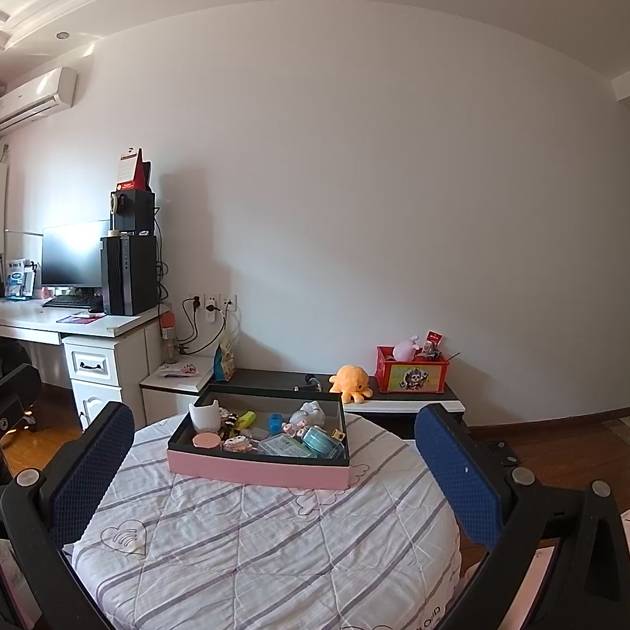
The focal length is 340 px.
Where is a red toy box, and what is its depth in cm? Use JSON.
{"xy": [412, 371], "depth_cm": 144.1}
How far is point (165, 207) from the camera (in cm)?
167.9
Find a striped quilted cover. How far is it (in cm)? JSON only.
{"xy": [257, 548], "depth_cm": 33.9}
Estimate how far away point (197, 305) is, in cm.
173.4
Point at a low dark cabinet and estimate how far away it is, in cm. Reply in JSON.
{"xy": [388, 401], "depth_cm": 139.4}
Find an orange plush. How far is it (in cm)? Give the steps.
Pixel: (350, 380)
Edge pixels: (337, 370), (365, 400)
Size in pixels = sqrt((365 - 337)^2 + (400 - 370)^2) = 41 px
True size: about 18.1 cm
Distance = focal length * true size / size in pixels = 340 * 18.1 / 41 = 150.1 cm
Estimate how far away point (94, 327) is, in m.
1.27
